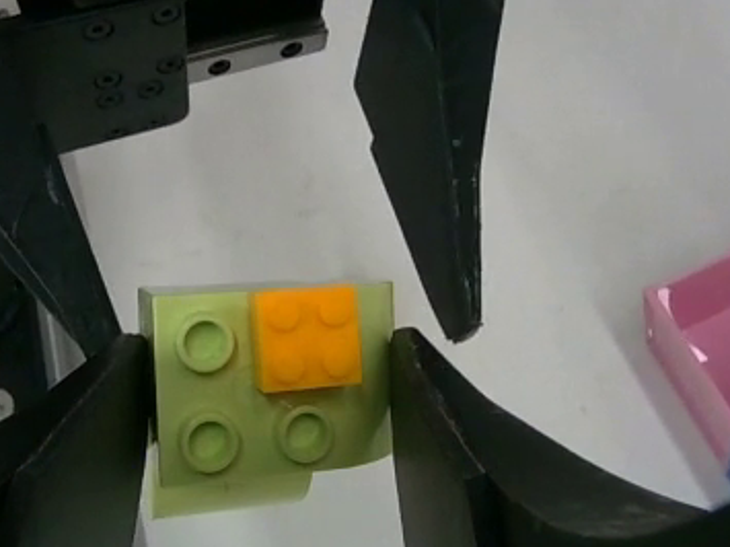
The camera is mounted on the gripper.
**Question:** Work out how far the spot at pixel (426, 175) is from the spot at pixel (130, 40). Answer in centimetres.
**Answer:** My estimate is 7.2 cm.

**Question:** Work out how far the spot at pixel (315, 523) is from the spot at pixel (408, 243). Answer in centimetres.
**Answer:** My estimate is 28.8 cm.

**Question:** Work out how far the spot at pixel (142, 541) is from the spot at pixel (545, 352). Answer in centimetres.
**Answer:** My estimate is 25.9 cm.

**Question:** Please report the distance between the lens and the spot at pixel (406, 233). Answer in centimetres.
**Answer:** The spot at pixel (406, 233) sits about 20.7 cm away.

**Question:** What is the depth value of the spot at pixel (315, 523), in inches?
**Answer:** I'd estimate 17.8 in.

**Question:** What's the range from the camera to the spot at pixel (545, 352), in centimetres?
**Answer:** Somewhere near 45.4 cm.

